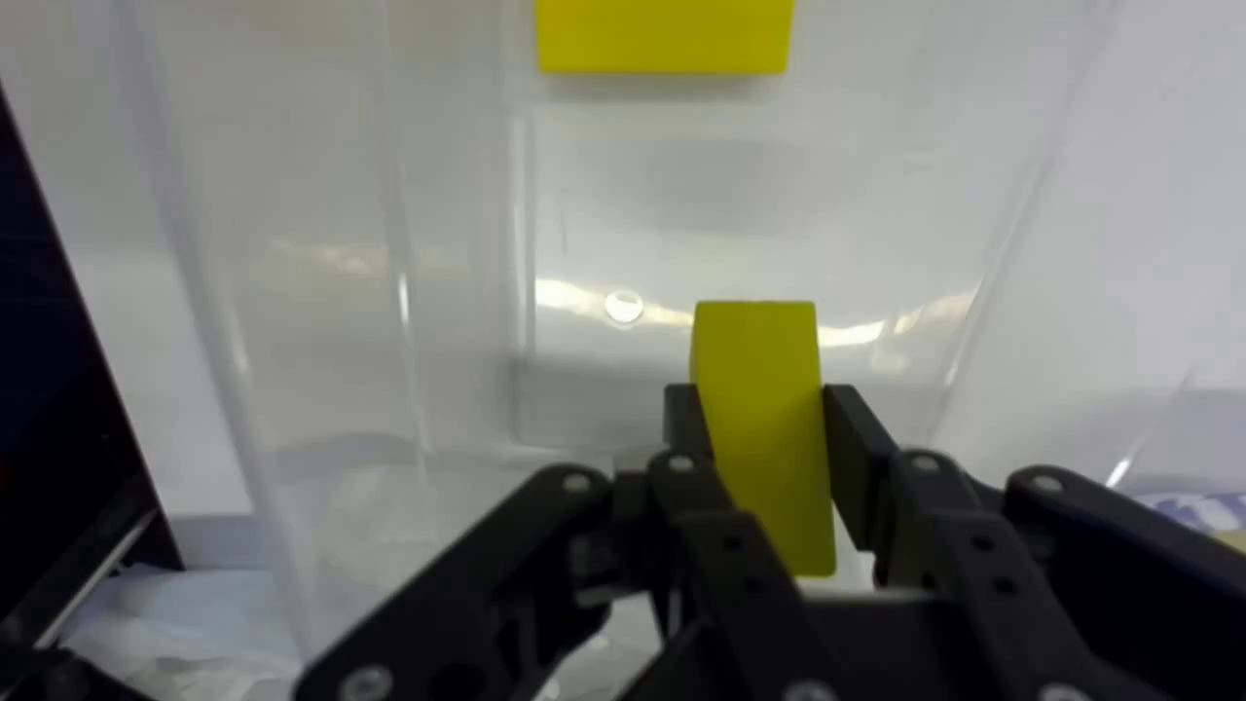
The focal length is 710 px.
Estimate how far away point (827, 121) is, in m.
0.188
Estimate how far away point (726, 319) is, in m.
0.174
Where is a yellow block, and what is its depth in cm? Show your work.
Position in the image: (599, 35)
Endpoints: (536, 36), (787, 36)
Size in the image = 787 - 536 = 251 px
Actual size ≈ 5.8 cm
Distance = focal length * actual size / size in the image = 710 * 5.8 / 251 = 16.4 cm
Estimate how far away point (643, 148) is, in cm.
19.3
